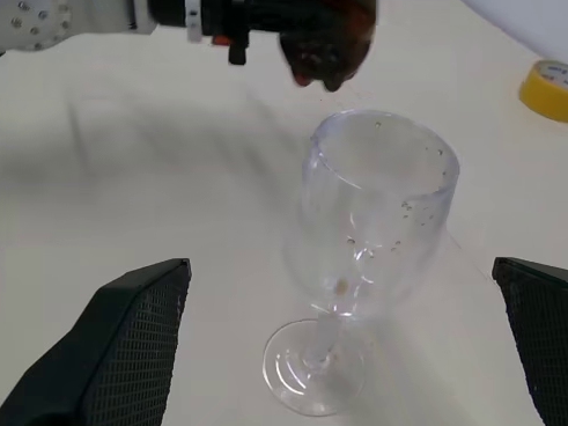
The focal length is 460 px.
1. Measured from the camera, is the surface at (116,390) farther than the surface at (326,4)? Write 1 for yes and 0 for no.
0
2. Depth of the surface at (437,222) from the viewer?
The camera is 17 cm from the surface at (437,222).
3. Which of the surface at (248,152) and the surface at (551,42) is the camera farther from?
the surface at (551,42)
4. whats closer to the camera the surface at (61,190) or the surface at (178,22)
The surface at (178,22) is the nearer one.
